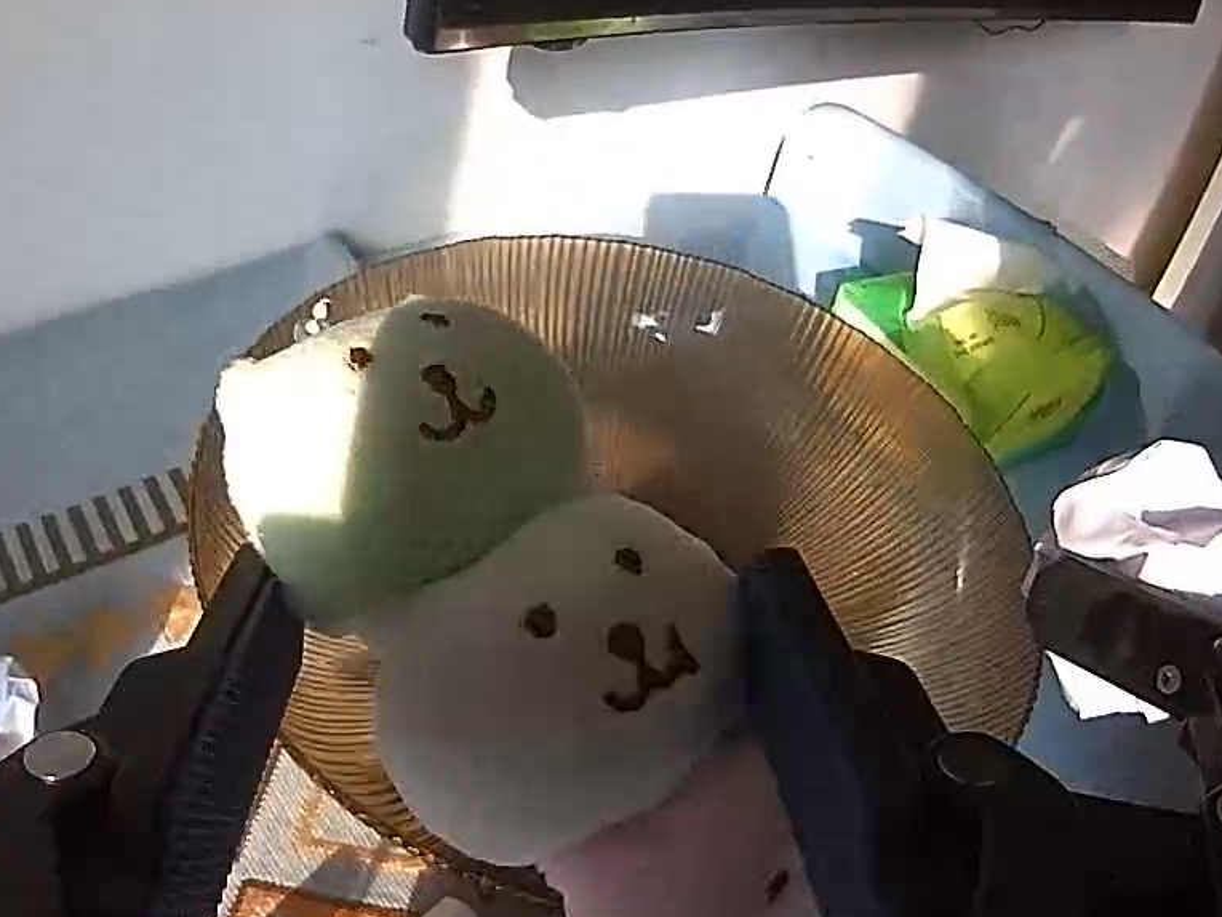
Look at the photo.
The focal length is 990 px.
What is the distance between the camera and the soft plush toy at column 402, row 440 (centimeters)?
11.0
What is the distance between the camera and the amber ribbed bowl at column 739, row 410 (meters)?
0.382
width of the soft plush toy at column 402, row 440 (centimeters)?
4.4
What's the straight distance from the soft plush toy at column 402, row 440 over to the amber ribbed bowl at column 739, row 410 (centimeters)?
29.2
